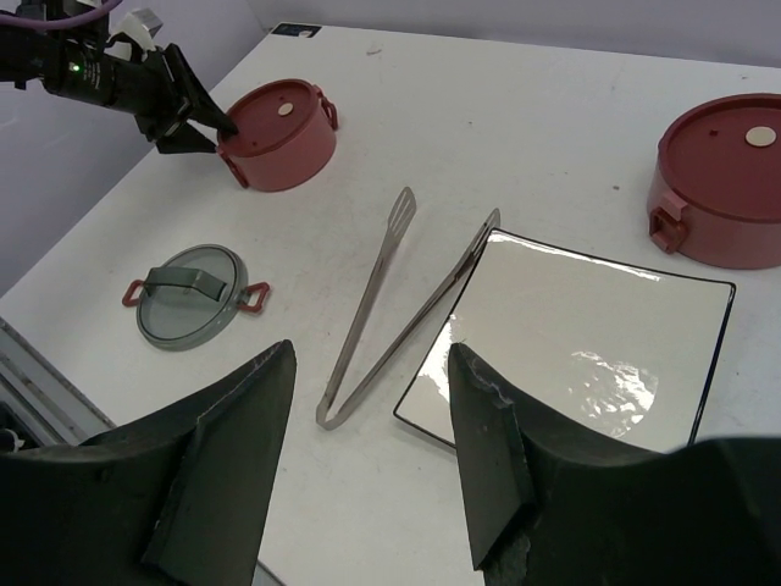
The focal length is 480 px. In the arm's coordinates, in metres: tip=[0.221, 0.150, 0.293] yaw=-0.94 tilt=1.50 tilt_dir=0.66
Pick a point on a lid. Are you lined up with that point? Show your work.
Lid: pixel (720, 153)
Spot straight below the gripper: (483, 519)
Gap right in the picture: about 0.239 m
Gap up in the picture: about 0.268 m
Picture right, in the arm's axes = (cos(yaw), sin(yaw)) = (cos(-0.94), sin(-0.94)) = (0.590, -0.808)
Picture up, in the arm's axes = (-sin(yaw), cos(yaw)) = (0.808, 0.590)
Move = gap right * picture right + gap up * picture up = 0.239 * (0.590, -0.808) + 0.268 * (0.808, 0.590) = (0.358, -0.035) m
Goal = tip + move = (0.221, 0.150) + (0.358, -0.035) = (0.579, 0.115) m
Length of the move = sqrt(0.358^2 + (-0.035)^2) = 0.360 m
Lined up (within 0.02 m)? 0.360 >= 0.02, so no
